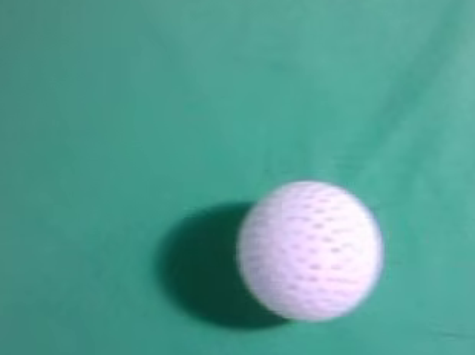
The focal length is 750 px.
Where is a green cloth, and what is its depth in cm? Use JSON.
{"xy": [22, 100], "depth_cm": 25.8}
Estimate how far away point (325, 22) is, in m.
0.259
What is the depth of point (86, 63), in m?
0.260
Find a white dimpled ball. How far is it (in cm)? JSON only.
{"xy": [310, 247], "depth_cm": 20.0}
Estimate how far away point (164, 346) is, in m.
0.237
